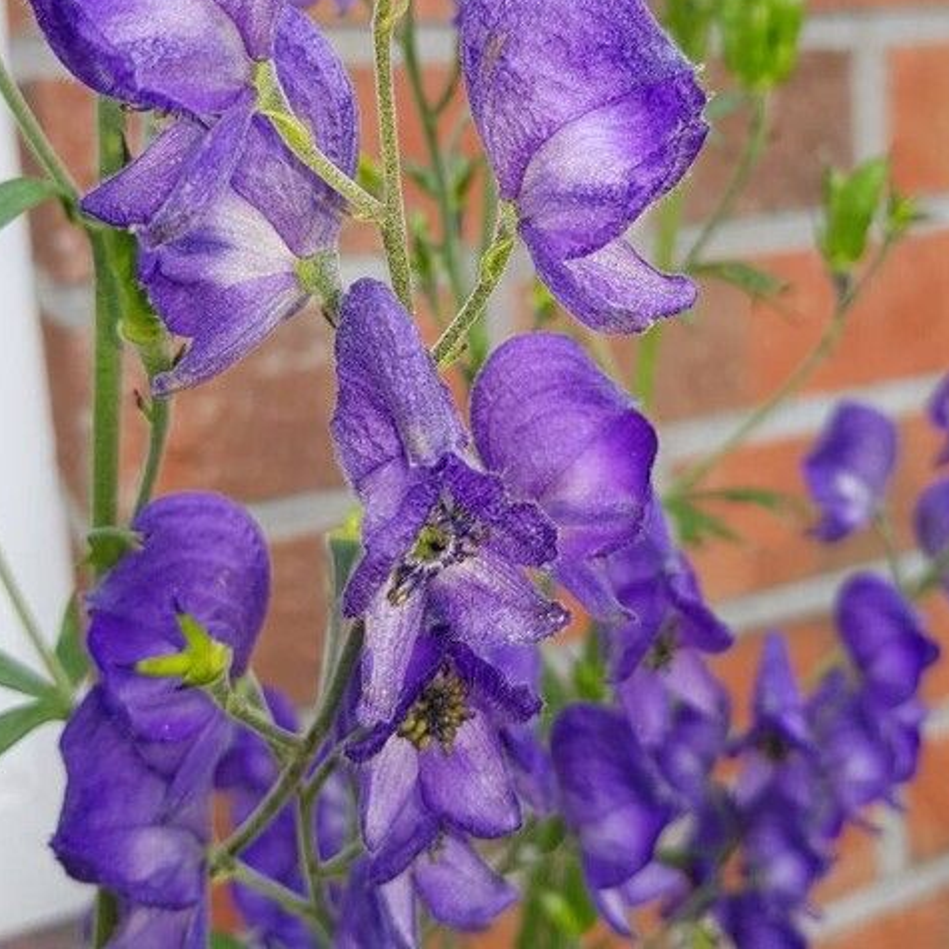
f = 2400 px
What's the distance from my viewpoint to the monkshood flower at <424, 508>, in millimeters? Along the camera's viewing axis, the monkshood flower at <424, 508> is 160 mm out.
